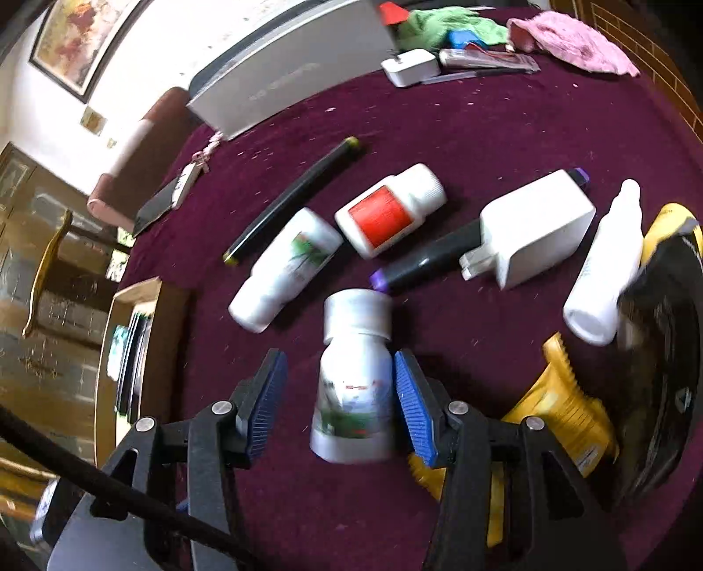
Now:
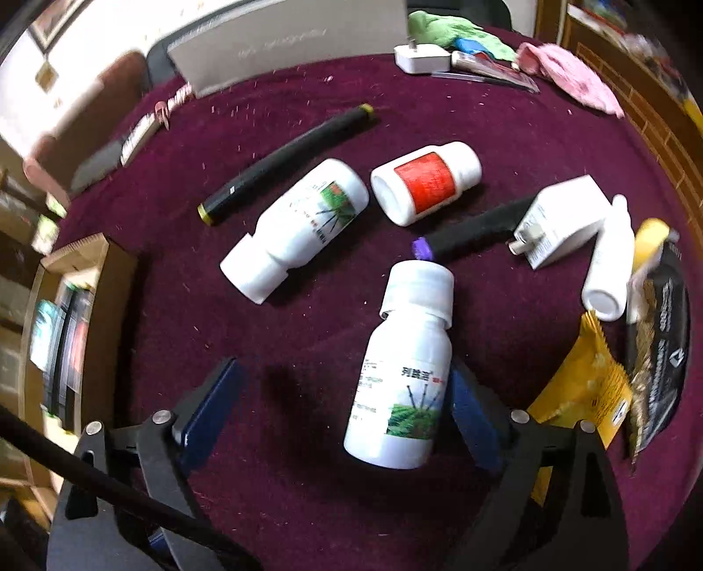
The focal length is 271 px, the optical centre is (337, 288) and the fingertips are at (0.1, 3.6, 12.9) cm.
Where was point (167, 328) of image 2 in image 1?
[207, 348]
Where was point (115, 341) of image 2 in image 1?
[172, 357]
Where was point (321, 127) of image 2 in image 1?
[313, 168]
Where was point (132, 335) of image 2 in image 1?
[184, 353]
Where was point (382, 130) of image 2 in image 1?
[369, 158]
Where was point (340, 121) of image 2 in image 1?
[329, 158]
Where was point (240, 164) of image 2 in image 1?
[258, 207]
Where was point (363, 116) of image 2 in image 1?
[347, 150]
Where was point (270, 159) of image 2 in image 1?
[274, 204]
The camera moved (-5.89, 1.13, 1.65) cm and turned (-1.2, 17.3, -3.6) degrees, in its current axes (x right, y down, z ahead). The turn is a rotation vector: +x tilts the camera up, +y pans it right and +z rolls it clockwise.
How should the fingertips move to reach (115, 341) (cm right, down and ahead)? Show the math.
In image 1: (172, 357)
Lens distortion: too large to triangulate
Depth ≈ 14.7 cm
Right of the camera ≈ -16.4 cm
Down from the camera ≈ 3.9 cm
From the fingertips = (right, down, depth) - fingertips = (-16.4, 3.9, 14.7) - (0.1, 3.6, 12.9) = (-16.5, 0.3, 1.8) cm
Between the fingers? no
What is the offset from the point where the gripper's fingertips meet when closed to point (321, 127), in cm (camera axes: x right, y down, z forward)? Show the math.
In image 1: (313, 168)
Lens distortion: significant, but it mostly cancels in the depth
With the camera's turn undone = (313, 168) rotated by (1.2, -17.3, 3.6) degrees = (234, 148)
Disparity in x = 234 - 321 = -87 px
Pixels from centre = 234 - 337 = -103 px
Depth = (focal length × move right - pixels from centre × move ahead) / disparity = (271 × (-5.89) - (-103) × 1.65) / (-87) = (-1596.19 - (-169.95)) / (-87) = -1426.24 / (-87) = 16.4 cm
Right of the camera ≈ -1.1 cm
Down from the camera ≈ -11.2 cm
From the fingertips = (right, down, depth) - fingertips = (-1.1, -11.2, 16.4) - (0.1, 3.6, 12.9) = (-1.2, -14.8, 3.5) cm
Between the fingers? no
